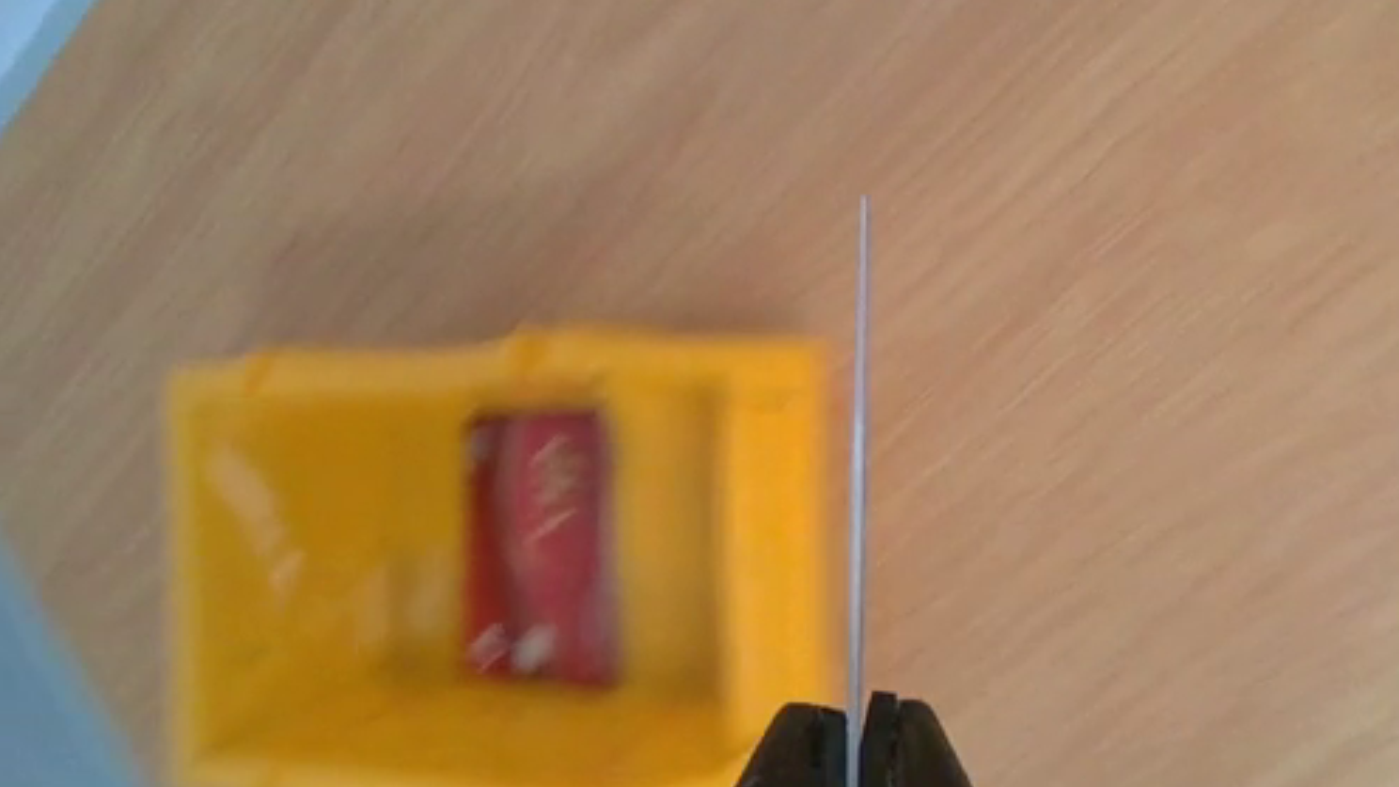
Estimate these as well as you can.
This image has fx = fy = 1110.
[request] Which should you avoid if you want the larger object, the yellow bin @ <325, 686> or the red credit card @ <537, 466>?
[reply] the red credit card
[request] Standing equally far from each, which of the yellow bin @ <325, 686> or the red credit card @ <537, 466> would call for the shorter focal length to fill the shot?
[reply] the yellow bin
